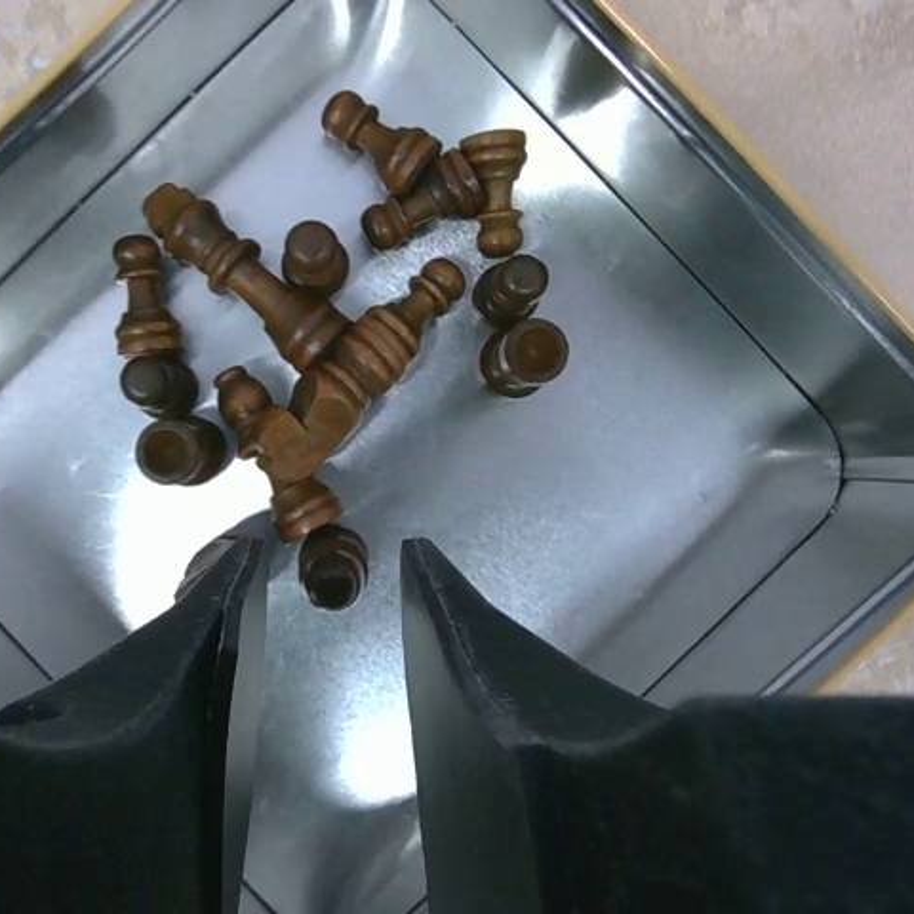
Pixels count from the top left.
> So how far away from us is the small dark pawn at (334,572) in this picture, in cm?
Approximately 18 centimeters.
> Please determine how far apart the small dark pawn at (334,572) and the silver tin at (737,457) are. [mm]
Just about 104 millimeters.
